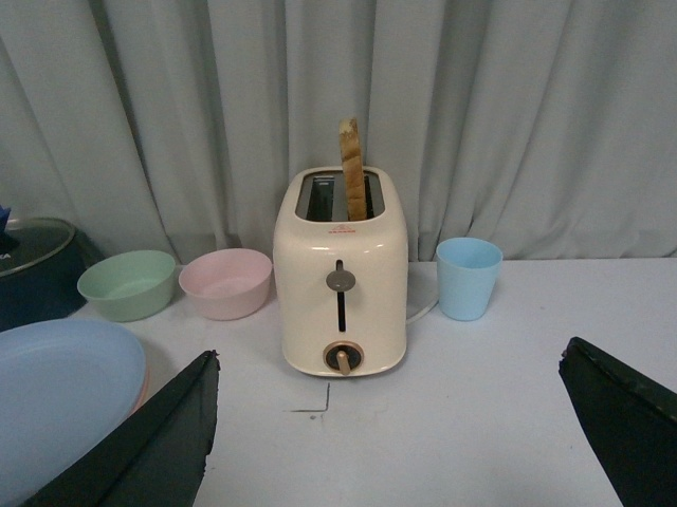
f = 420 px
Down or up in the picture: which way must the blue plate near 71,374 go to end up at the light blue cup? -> up
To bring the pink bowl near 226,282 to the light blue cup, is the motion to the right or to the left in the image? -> right
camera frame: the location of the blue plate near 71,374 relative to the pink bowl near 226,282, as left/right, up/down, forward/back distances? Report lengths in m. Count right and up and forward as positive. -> (-0.127, -0.090, -0.152)
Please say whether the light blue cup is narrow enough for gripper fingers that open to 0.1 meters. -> Yes
